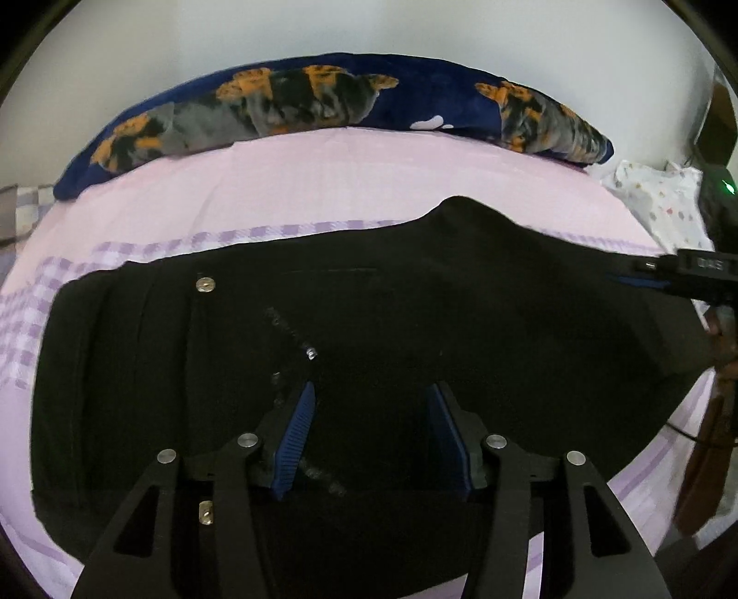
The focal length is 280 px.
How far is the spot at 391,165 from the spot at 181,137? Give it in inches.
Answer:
approx. 10.7 inches
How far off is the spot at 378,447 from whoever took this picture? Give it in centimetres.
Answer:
approx. 10.9 centimetres
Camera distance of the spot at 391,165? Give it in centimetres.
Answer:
approx. 28.7 centimetres
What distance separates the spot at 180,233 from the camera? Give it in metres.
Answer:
approx. 0.190 metres
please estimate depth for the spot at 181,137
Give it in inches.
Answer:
approx. 9.8 inches
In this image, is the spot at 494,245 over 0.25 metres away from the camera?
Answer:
no
